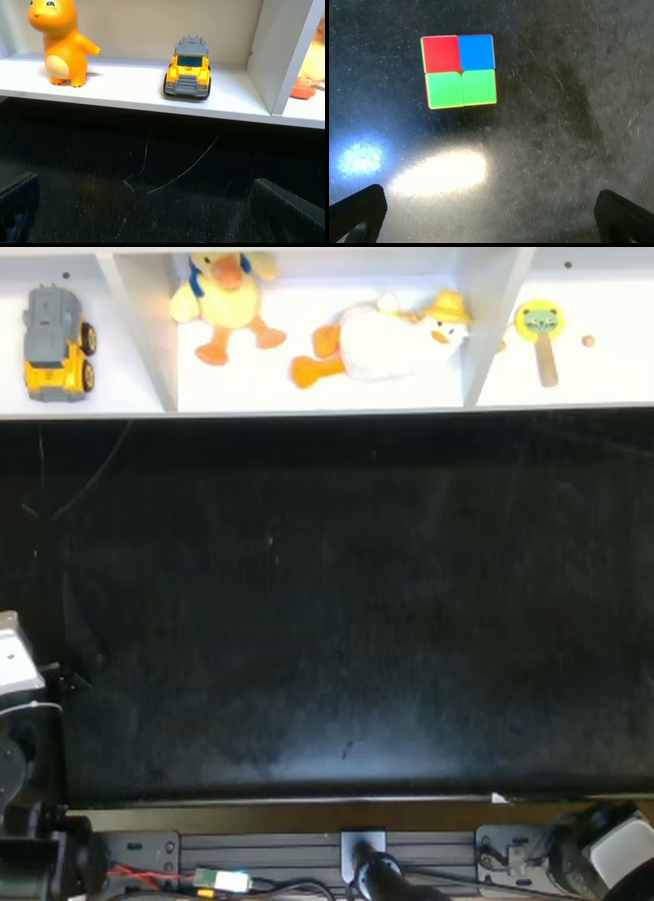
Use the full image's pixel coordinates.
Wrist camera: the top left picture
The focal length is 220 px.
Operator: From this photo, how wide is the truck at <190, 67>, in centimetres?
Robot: 5.3 cm
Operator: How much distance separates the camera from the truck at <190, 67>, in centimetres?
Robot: 28.6 cm
